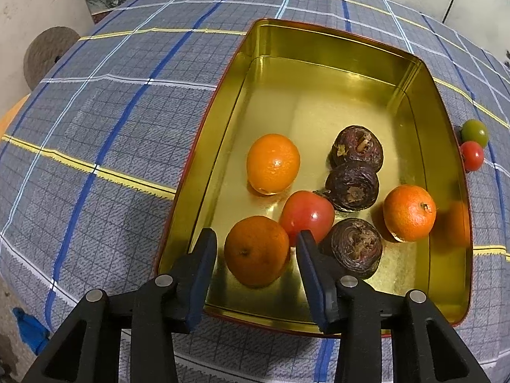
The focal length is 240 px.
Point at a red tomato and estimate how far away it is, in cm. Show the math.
Pixel: (307, 215)
Opposite edges: (282, 209), (328, 231)
Size in the image = sqrt((328 - 282)^2 + (231 - 209)^2) = 51 px
Actual size: about 3.0 cm
Distance = focal length * actual size / size in the image = 240 * 3.0 / 51 = 14.1 cm
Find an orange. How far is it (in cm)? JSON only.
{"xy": [257, 251], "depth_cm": 11.5}
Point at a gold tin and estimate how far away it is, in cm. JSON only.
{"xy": [336, 38], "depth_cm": 19.5}
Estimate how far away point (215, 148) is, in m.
0.167
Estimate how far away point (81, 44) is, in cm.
28.5
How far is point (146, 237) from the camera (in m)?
0.150
